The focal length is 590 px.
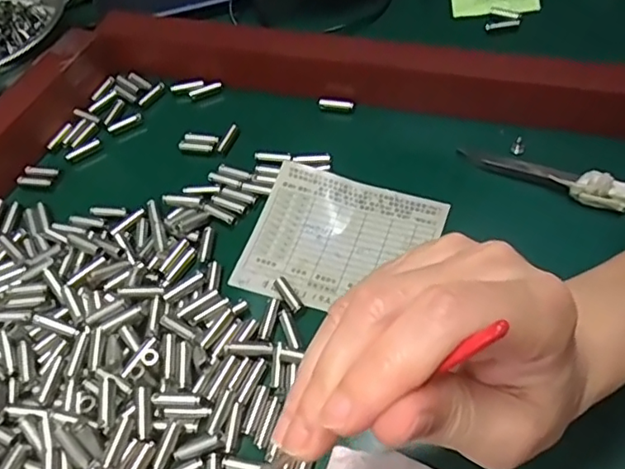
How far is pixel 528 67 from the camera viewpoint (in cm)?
34.9

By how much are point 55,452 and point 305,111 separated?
10.27 inches

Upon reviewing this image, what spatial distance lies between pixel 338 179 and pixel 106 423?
0.187m

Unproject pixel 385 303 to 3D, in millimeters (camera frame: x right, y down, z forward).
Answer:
(19, 18, 151)

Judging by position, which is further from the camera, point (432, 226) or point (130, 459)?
point (432, 226)

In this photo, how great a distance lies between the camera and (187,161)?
0.398 metres

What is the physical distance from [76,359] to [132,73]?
23.3 cm

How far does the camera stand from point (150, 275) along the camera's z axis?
0.349m

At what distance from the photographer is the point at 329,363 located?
15.5 centimetres

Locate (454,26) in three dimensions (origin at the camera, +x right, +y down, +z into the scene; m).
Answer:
(0.112, -0.164, 0.459)

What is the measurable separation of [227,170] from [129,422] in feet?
0.549

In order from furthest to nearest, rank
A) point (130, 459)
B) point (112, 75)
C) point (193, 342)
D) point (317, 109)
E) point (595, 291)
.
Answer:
point (112, 75) → point (317, 109) → point (193, 342) → point (130, 459) → point (595, 291)

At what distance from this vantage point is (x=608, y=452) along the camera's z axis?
27.5 cm

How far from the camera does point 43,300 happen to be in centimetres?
34.0

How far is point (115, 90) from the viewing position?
1.462 ft

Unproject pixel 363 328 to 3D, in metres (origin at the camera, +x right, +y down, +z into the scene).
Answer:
(0.013, 0.024, 0.151)

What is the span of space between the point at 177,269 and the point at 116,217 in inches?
2.52

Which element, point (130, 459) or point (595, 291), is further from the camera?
point (130, 459)

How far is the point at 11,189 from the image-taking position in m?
0.406

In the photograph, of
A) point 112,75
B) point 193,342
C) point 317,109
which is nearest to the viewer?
point 193,342

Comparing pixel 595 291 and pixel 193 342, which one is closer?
pixel 595 291

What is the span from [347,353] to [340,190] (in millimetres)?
220

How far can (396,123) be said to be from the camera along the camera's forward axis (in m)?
0.403
